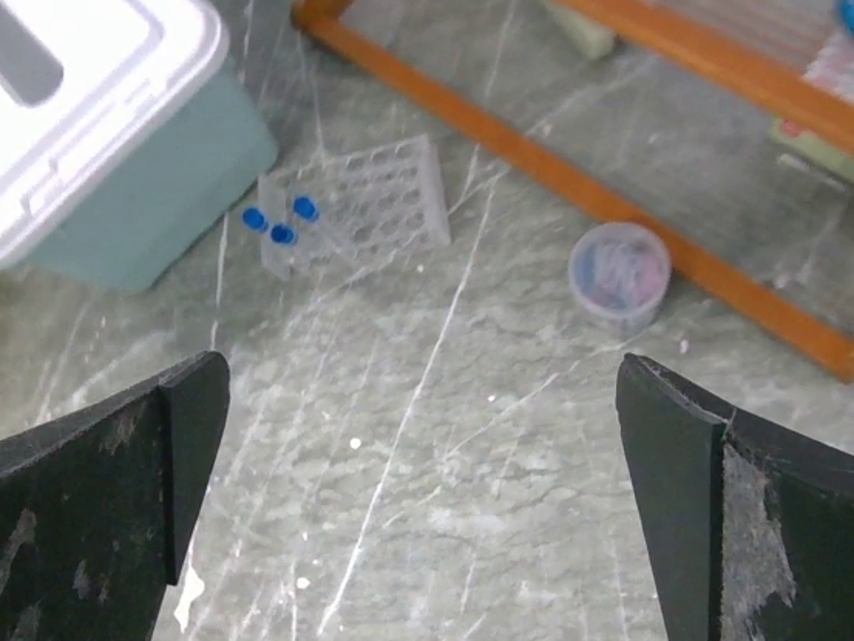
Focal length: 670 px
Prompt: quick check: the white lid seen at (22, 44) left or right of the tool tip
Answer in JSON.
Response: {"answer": "left"}

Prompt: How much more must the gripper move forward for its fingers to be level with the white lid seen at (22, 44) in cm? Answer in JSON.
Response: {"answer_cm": 31.5}

